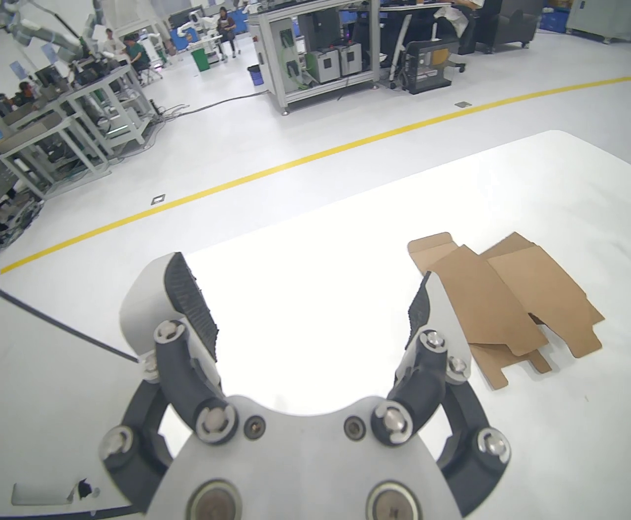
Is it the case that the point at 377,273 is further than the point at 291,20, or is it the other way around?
the point at 291,20

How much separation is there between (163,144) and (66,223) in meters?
1.43

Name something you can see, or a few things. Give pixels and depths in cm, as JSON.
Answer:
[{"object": "green bin", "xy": [200, 59], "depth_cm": 522.6}]

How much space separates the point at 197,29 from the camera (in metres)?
5.39

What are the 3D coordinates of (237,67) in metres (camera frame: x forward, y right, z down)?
(4.771, -1.463, -4.113)

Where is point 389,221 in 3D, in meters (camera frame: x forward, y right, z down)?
(0.456, 0.159, -0.078)

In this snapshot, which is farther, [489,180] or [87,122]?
[87,122]

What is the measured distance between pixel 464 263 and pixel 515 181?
298mm

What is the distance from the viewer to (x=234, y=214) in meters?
1.69

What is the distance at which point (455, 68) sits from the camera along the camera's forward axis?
2709mm

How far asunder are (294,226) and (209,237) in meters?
1.27

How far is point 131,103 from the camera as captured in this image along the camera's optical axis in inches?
120.15

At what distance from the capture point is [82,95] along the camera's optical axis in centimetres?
237.5

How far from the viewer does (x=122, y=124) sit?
111.97 inches

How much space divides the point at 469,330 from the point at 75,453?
75.7cm

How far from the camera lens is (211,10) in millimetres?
5683

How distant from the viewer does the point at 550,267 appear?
0.28 metres

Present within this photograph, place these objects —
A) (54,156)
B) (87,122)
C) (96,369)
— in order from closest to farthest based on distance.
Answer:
(96,369) → (87,122) → (54,156)
